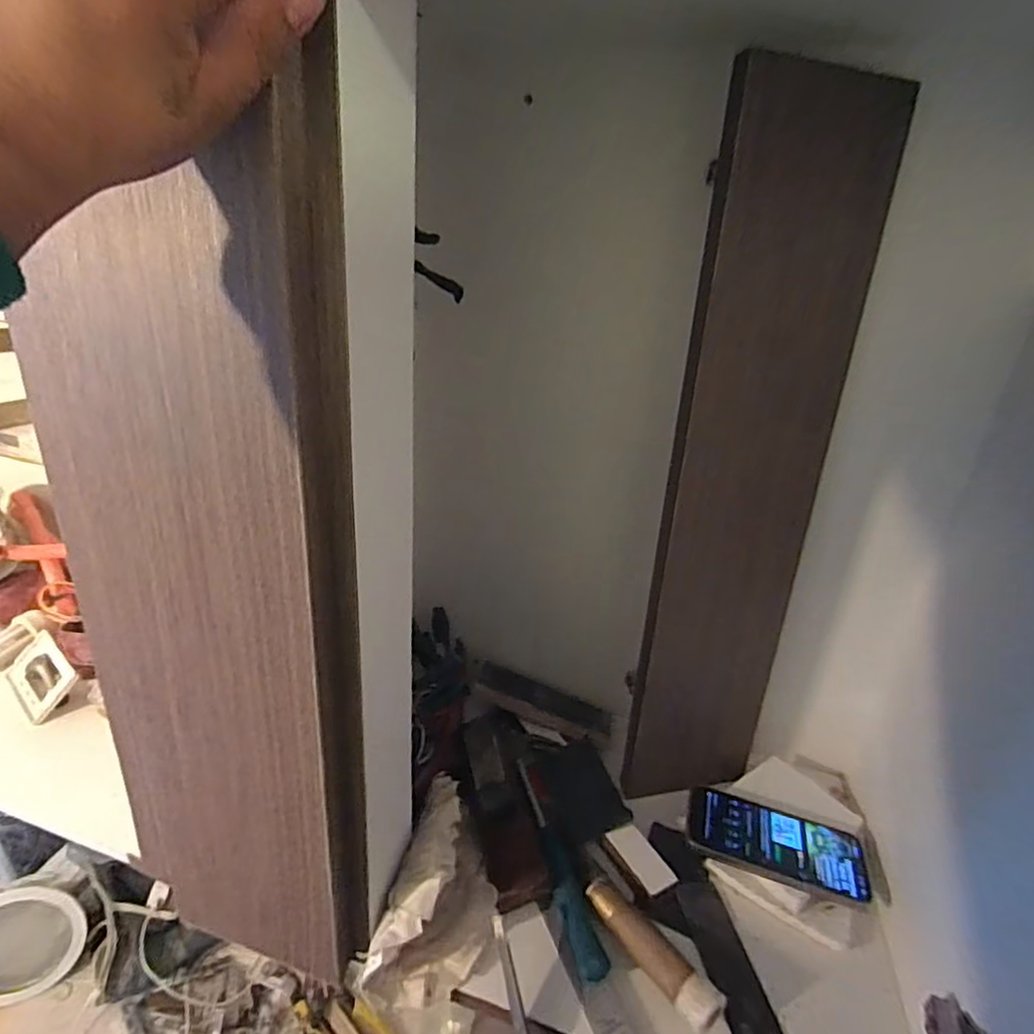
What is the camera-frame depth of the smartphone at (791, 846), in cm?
57.7
